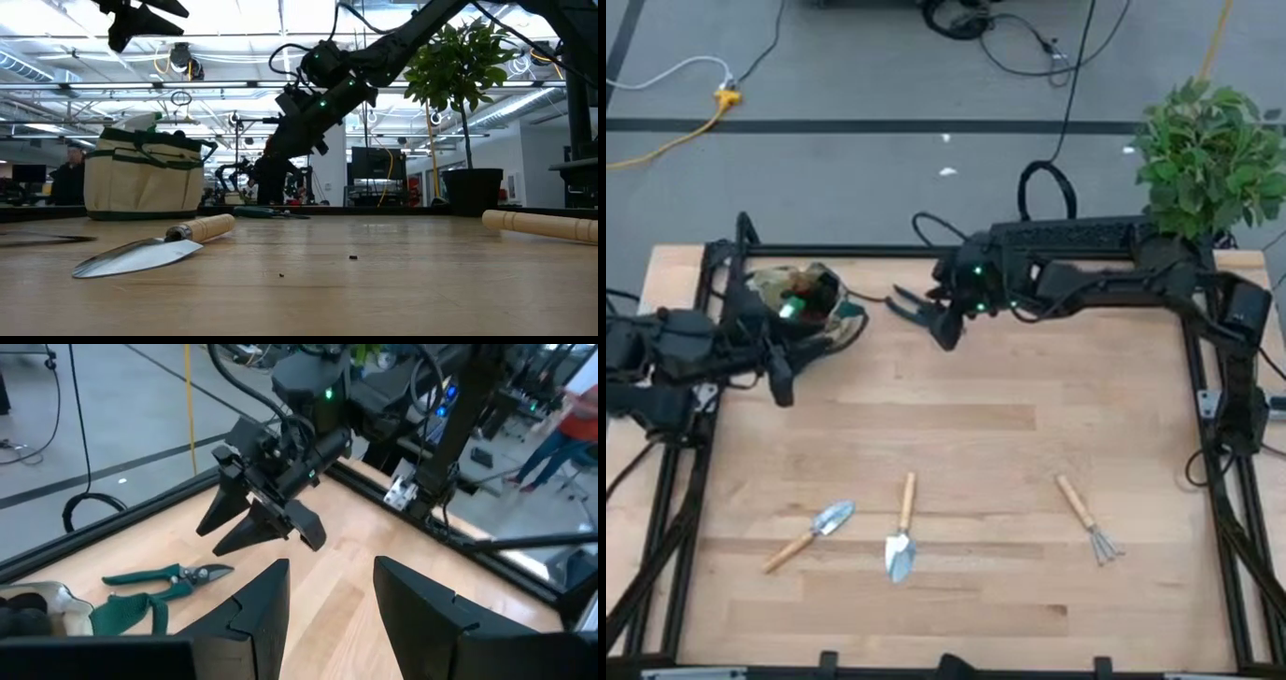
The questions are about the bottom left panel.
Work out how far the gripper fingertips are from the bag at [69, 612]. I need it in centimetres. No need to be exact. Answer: It measures 21 cm.
